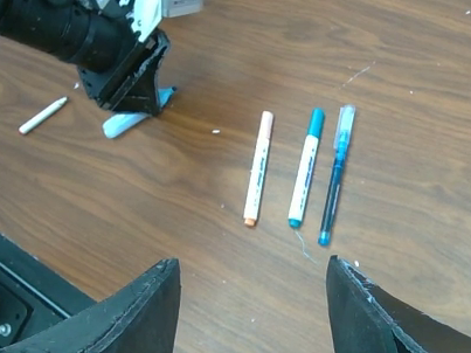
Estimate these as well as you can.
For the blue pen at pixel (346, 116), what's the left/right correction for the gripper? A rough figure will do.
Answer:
Estimate: 4 inches to the right.
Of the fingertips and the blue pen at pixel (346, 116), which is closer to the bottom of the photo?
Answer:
The fingertips are closer to the bottom edge than the blue pen at pixel (346, 116).
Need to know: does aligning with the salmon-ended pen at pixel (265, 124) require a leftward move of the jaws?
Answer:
No.
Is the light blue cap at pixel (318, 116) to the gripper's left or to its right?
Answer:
The answer is right.
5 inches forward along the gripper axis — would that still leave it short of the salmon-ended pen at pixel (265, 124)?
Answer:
Yes.
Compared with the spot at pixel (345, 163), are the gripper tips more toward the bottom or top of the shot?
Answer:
The gripper tips are nearer the bottom of the shot than the spot at pixel (345, 163).
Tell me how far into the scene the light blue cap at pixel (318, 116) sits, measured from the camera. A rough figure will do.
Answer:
18 inches.
